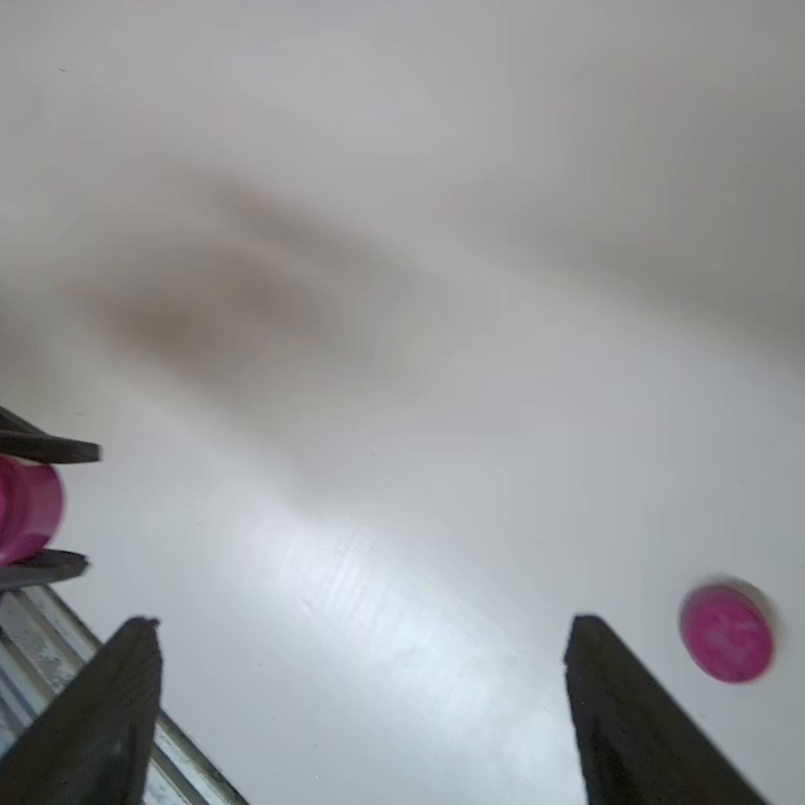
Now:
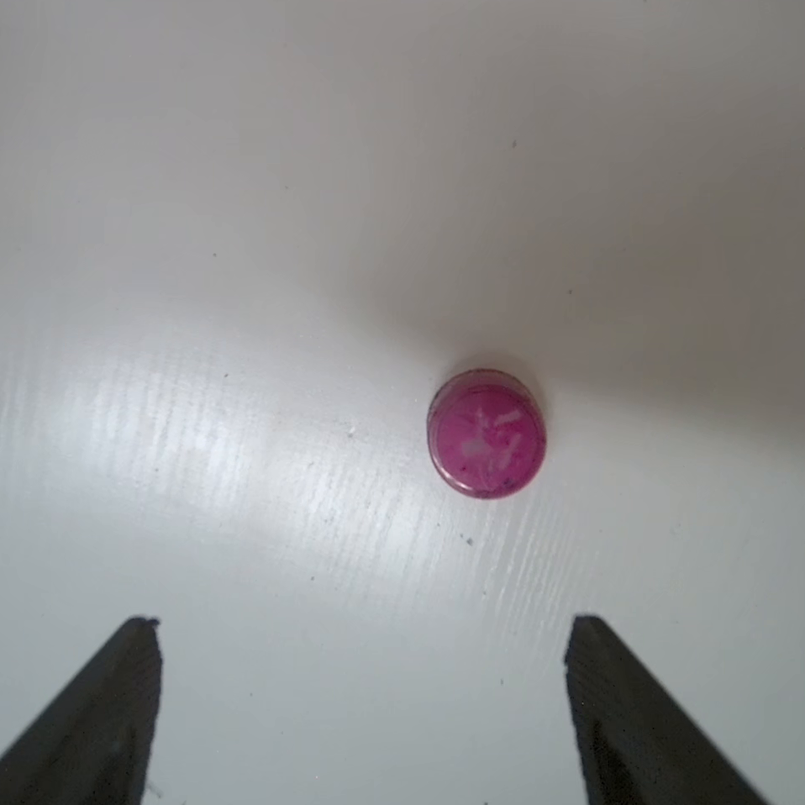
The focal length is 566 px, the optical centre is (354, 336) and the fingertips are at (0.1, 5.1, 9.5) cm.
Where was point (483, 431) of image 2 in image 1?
[725, 630]
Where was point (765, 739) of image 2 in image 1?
out of view
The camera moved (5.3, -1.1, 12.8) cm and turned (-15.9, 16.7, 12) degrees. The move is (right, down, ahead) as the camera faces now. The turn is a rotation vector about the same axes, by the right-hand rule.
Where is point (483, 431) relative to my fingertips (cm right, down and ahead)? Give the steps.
Match in image 1: (725, 630)
Lens distortion: small, but non-square pixels can throw off triangulation
Depth ≈ 15.9 cm
Right of the camera ≈ 3.6 cm
Down from the camera ≈ 2.5 cm
Offset = (right, down, depth) − fingertips = (3.6, 2.5, 15.9) − (0.1, 5.1, 9.5) = (3.5, -2.6, 6.4) cm
Between the fingers? no
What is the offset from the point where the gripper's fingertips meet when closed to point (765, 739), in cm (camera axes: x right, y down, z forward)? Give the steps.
Match in image 1: out of view, so can't triangulate
Depth ≈ 17.6 cm
Right of the camera ≈ 12.8 cm
Down from the camera ≈ 11.7 cm
Offset = (right, down, depth) − fingertips = (12.8, 11.7, 17.6) − (0.1, 5.1, 9.5) = (12.7, 6.6, 8.1) cm
Between the fingers? no
